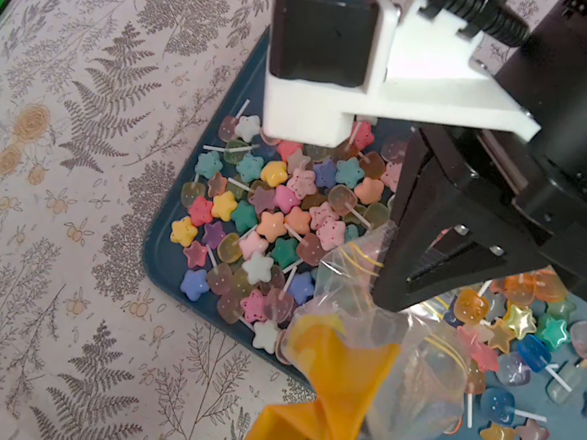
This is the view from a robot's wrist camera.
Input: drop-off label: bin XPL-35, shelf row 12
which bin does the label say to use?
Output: the label says to use bin XPL-35.
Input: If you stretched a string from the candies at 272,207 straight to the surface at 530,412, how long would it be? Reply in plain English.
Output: Looks like 23.2 cm.
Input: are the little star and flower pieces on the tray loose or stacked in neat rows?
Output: they're loose and jumbled together in piles.
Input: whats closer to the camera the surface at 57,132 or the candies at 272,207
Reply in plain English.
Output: The candies at 272,207, by the look of it.
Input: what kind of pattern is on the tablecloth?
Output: ferns, flowers and little bees
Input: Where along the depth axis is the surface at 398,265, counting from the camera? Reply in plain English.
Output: About 18.8 cm from the camera.
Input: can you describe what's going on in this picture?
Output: a black and white robot gripper is reaching over a blue tray covered in small colorful star and flower shaped pieces, some with little white sticks. there's a clear plastic bag and something orange-yellow near the gripper. it all sits on a light tablecloth with a botanical print.
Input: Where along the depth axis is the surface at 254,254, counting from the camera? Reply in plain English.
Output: The camera is 36.7 cm from the surface at 254,254.
